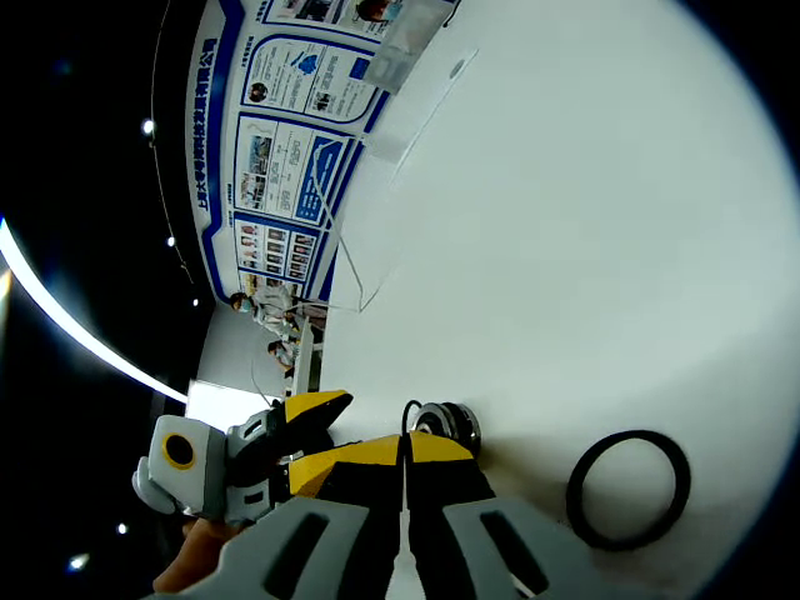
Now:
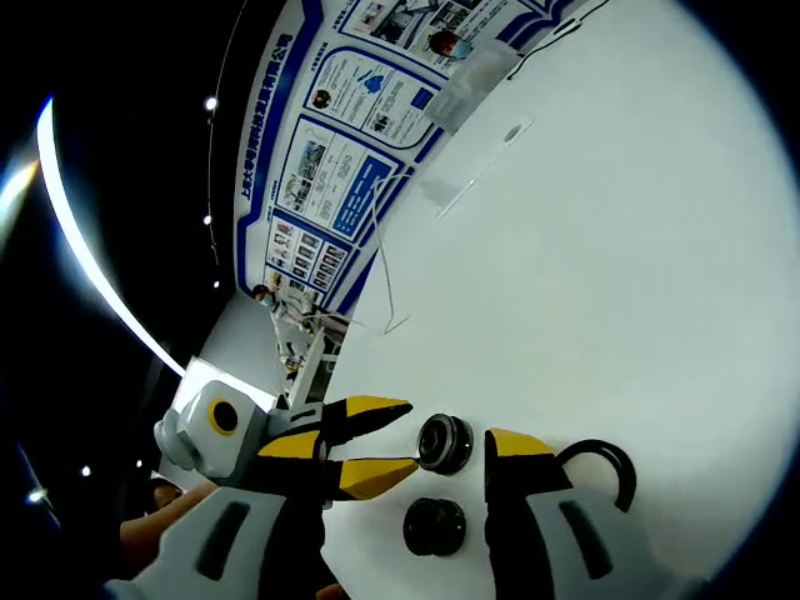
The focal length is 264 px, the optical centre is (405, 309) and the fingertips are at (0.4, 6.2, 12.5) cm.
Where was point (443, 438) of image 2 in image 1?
[440, 429]
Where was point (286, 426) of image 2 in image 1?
[242, 444]
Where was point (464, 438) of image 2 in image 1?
[466, 427]
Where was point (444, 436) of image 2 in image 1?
[441, 428]
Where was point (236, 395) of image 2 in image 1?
[188, 424]
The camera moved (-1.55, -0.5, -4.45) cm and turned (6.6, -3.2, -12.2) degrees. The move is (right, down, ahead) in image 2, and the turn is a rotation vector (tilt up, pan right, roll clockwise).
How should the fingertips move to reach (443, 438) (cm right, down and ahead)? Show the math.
Match in image 1: (440, 429)
Lens distortion: small
With the camera's turn undone = (440, 429) rotated by (-6.6, 3.2, 12.2) degrees = (426, 475)
Parallax in y = 475 − 438 = 37 px
Pixels from centre = 475 − 309 = 166 px
Depth = (focal length × move down − pixels from centre × move ahead) ÷ parallax = (264 × (-0.5) − 166 × (-4.45)) ÷ 37 = (-132 − (-738.7)) ÷ 37 = 606.7 ÷ 37 = 16.4 cm
Right of the camera ≈ 2.6 cm
Down from the camera ≈ 8.8 cm
Offset = (right, down, depth) − fingertips = (2.6, 8.8, 16.4) − (0.4, 6.2, 12.5) = (2.2, 2.6, 3.9) cm
Would closing now pinch that exact spot? no
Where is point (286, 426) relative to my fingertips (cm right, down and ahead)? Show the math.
Match in image 1: (242, 444)
Lens distortion: too large to triangulate
Estimated depth ≈ 18.4 cm
Right of the camera ≈ -9.6 cm
Down from the camera ≈ 9.5 cm
Offset = (right, down, depth) − fingertips = (-9.6, 9.5, 18.4) − (0.4, 6.2, 12.5) = (-10.0, 3.3, 5.9) cm
Would closing now pinch that exact spot? no
